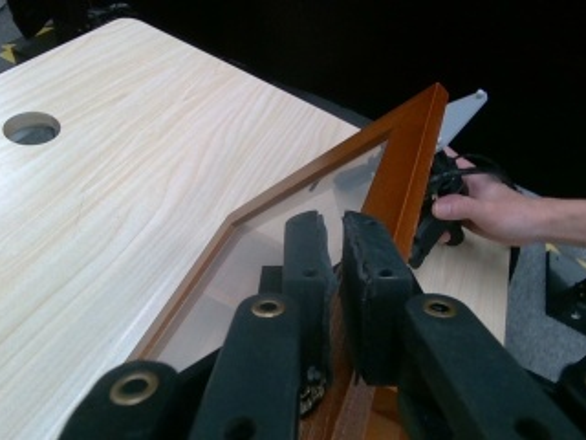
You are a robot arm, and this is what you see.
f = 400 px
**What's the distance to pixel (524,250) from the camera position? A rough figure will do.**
1559 mm

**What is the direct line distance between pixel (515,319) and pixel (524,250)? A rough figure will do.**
353 mm

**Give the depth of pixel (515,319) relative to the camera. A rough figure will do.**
1334 mm

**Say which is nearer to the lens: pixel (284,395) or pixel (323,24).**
Pixel (284,395)

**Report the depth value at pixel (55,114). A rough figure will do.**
417 mm

